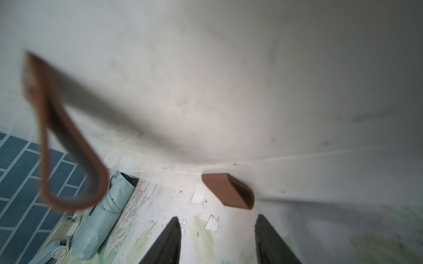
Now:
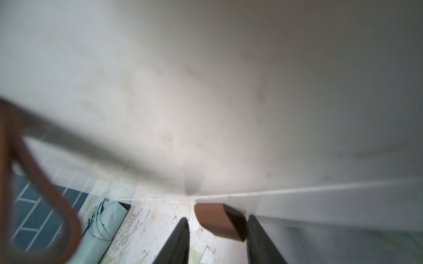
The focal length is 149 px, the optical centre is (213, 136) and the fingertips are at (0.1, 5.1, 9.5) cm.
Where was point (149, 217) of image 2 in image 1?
[155, 192]
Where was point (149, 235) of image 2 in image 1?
[156, 208]
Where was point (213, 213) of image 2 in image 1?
[219, 182]
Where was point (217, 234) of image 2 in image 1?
[223, 200]
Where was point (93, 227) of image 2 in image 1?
[103, 201]
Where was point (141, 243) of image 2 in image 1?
[148, 215]
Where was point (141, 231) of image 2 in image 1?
[148, 204]
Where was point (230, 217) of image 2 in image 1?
[235, 186]
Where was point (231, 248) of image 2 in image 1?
[234, 215]
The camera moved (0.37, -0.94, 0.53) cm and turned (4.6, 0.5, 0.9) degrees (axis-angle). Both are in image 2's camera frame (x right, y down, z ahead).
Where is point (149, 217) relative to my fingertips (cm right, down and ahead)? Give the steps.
Same point in image 1: (155, 192)
Lens distortion: small, but non-square pixels can throw off triangulation
Depth ~ 21.2 cm
Right of the camera ~ -9.2 cm
Down from the camera ~ 10.8 cm
From the fingertips = (right, down, depth) - fingertips = (-9.2, 10.8, 21.2) - (0.1, 5.1, 9.5) = (-9.3, 5.7, 11.7) cm
Between the fingers? no
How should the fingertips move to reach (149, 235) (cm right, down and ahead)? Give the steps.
Same point in image 1: (156, 208)
Lens distortion: small
Corrected for the turn = (156, 208) rotated by (-4.6, -0.5, -0.9) degrees = (153, 225)
Parallax in y = 225 - 235 = -10 px
Pixels from centre = 225 - 136 = 89 px
Depth = (focal length * move down - pixels from centre * move ahead) / parallax = (149 * (-0.94) - 89 * 0.53) / (-10) = (-140.06 - 47.17) / (-10) = -187.23 / (-10) = 18.7 cm
Right of the camera ~ -8.0 cm
Down from the camera ~ 11.7 cm
From the fingertips = (right, down, depth) - fingertips = (-8.0, 11.7, 18.7) - (0.1, 5.1, 9.5) = (-8.1, 6.6, 9.2) cm
Between the fingers? no
